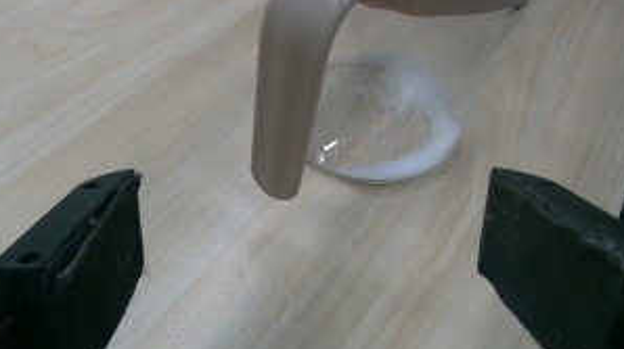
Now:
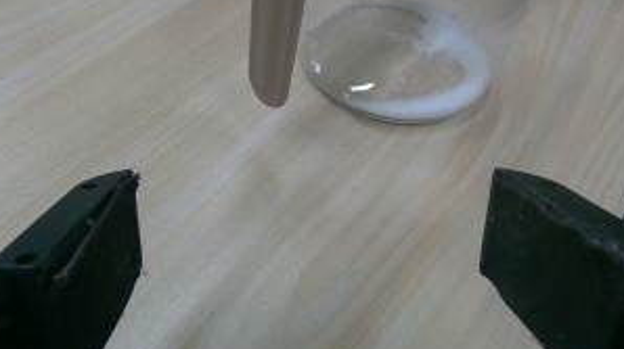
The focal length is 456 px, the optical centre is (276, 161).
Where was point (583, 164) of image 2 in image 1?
hidden
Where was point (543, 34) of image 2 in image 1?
[509, 94]
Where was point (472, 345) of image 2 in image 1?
out of view
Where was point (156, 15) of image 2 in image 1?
[127, 89]
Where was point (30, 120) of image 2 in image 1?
out of view
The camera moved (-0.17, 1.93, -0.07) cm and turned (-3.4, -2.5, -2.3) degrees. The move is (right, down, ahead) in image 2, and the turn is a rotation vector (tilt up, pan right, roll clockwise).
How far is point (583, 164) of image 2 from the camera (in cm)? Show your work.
Same point in image 1: hidden, so can't triangulate
Depth ≈ 16.8 cm
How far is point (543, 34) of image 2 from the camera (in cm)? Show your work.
Same point in image 1: (509, 94)
Lens distortion: small
With the camera's turn undone = (509, 94) rotated by (3.4, 2.5, 2.3) degrees = (540, 74)
Shift in y = 74 − 34 = 40 px
Pixels from centre = 74 − 161 = -87 px
Depth = (focal length × move down − pixels from centre × move ahead) ÷ shift = (456 × 1.93 − (-87) × (-0.07)) ÷ 40 = (880.08 − 6.09) ÷ 40 = 873.99 ÷ 40 = 21.8 cm
